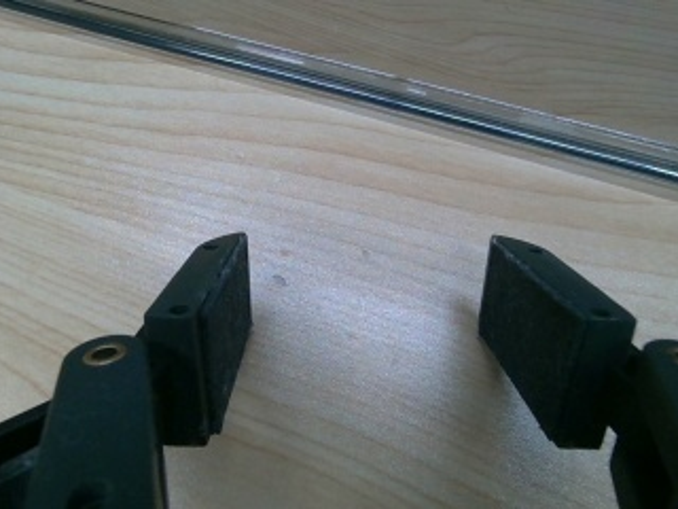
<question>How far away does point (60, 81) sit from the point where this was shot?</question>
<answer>Roughly 0.144 metres from the viewpoint.</answer>
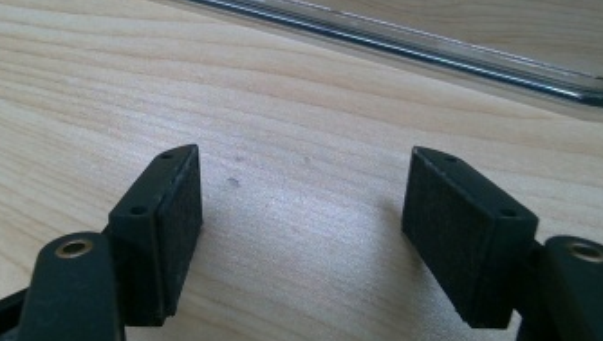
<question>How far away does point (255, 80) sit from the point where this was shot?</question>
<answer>Roughly 0.128 metres from the viewpoint.</answer>
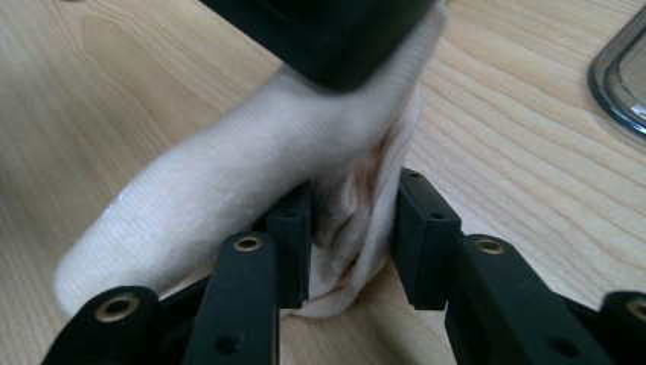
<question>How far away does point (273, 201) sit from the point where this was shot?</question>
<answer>Roughly 0.068 metres from the viewpoint.</answer>
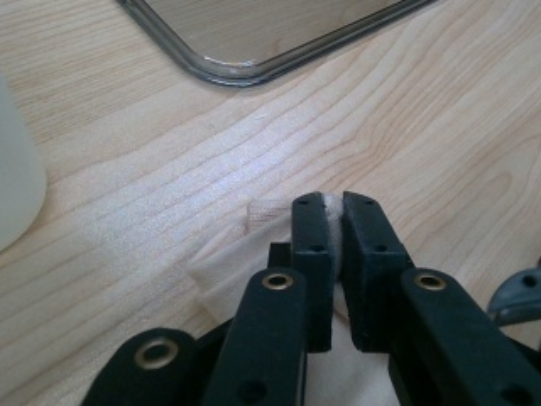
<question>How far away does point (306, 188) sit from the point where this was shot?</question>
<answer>Roughly 0.154 metres from the viewpoint.</answer>
